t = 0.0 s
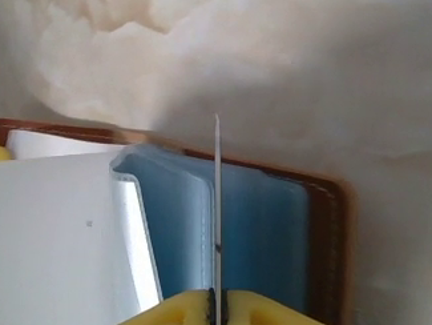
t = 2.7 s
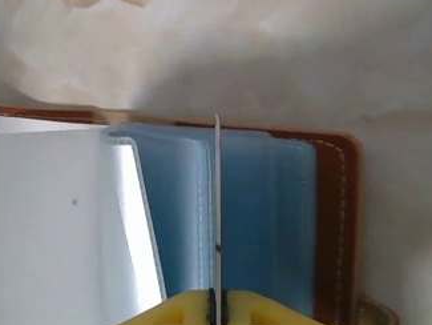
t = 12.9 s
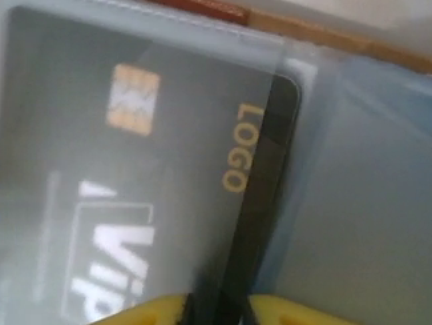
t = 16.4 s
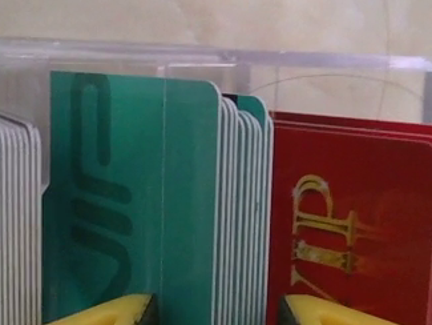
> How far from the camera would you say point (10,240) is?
3.3in
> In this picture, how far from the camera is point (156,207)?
3.5in
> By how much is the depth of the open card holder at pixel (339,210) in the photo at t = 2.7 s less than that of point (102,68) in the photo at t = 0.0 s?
2.0in
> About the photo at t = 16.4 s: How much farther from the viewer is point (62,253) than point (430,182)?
1.1in
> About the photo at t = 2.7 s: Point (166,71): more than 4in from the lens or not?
yes
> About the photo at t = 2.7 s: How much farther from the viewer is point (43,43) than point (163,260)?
2.6in
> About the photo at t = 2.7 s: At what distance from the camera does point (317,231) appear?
5.5in
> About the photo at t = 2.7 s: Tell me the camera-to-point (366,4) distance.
5.2in
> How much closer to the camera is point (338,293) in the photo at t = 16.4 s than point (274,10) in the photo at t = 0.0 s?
2.0in
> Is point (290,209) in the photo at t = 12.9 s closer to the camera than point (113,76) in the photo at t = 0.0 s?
yes
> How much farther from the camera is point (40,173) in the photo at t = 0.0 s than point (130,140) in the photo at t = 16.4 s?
2.4in
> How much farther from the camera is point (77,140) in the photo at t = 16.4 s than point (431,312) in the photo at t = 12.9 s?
1.1in
